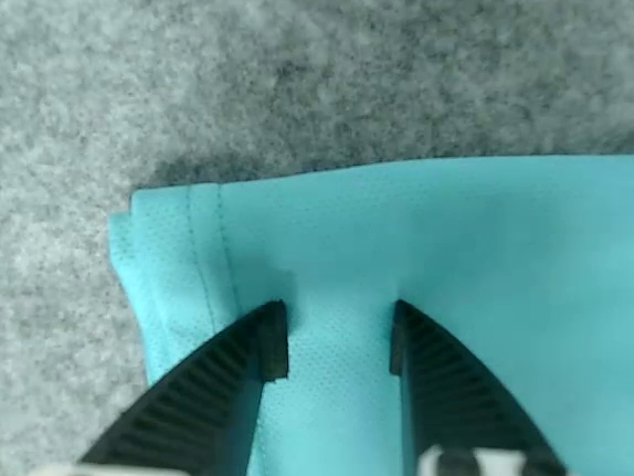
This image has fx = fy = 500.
The photo places the teal shirt at (x=462, y=256) at a depth of 11.7 cm.
Seen from the camera, the spot at pixel (x=44, y=230) lies at a depth of 11.7 cm.
The camera is separated from the spot at pixel (x=502, y=29) by 10.5 cm.
The depth at the spot at pixel (x=247, y=308) is 12.0 cm.
